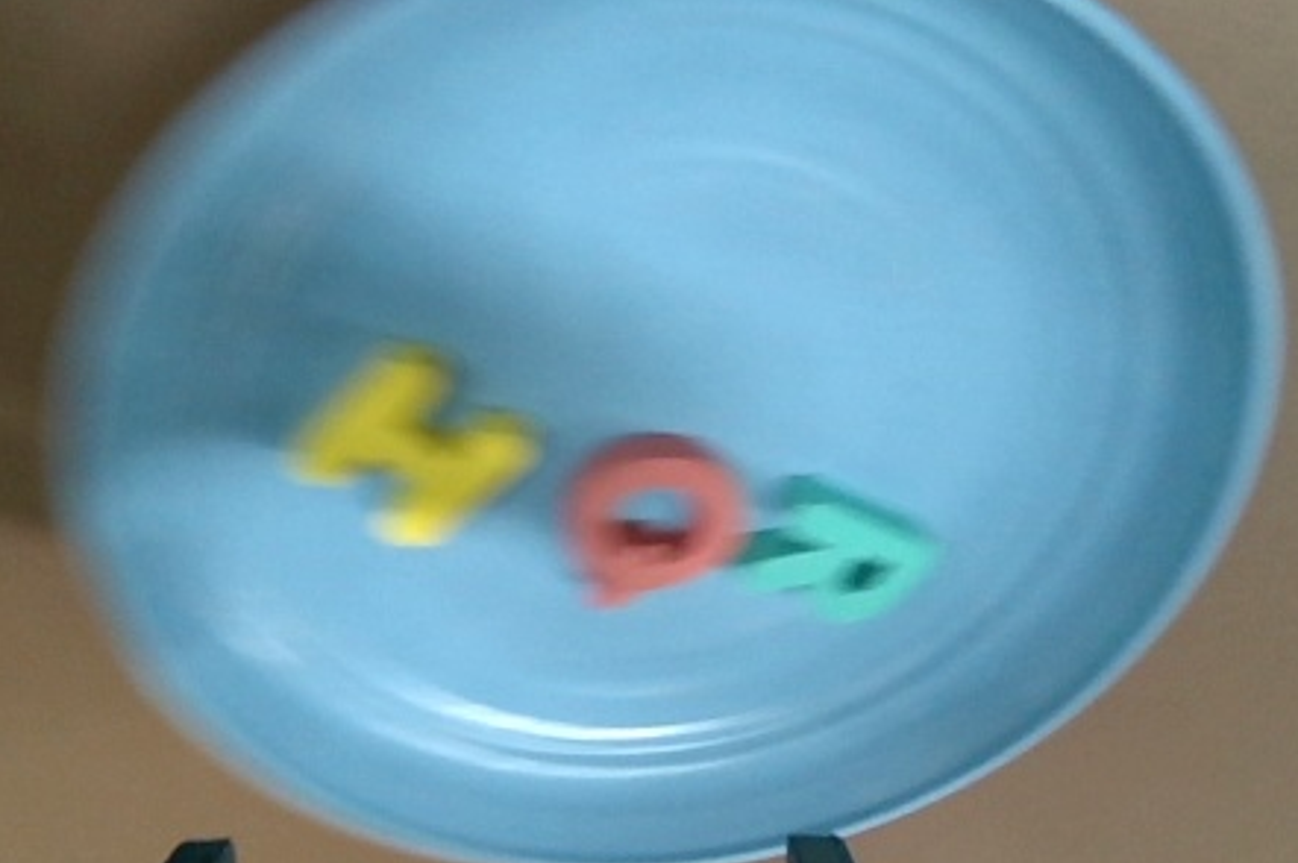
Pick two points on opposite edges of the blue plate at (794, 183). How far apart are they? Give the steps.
True size ≈ 18.7 cm
Edges: (92, 571), (1248, 186)
Size in the image = √((1248 − 92)² + (571 − 186)²) = 1218 px
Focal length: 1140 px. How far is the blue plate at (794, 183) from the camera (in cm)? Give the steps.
Depth = focal length × true size / size in the image = 1140 × 18.7 / 1218 = 17.5 cm
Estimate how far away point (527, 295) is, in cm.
18.7
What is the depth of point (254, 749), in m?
0.217
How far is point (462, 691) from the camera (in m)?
0.236
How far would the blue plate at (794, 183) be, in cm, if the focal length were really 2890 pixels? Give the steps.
Depth = focal length × true size / size in the image = 2890 × 18.7 / 1218 = 44.4 cm
